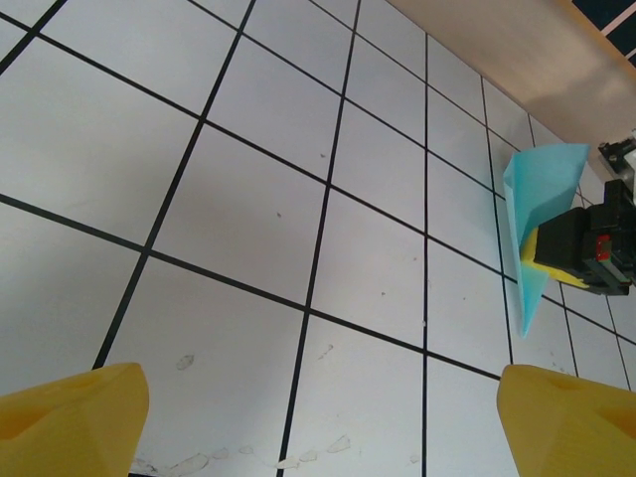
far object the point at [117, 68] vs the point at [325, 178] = point at [325, 178]
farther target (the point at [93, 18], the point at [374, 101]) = point at [374, 101]
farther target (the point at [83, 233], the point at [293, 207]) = point at [293, 207]
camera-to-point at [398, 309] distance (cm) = 28.4
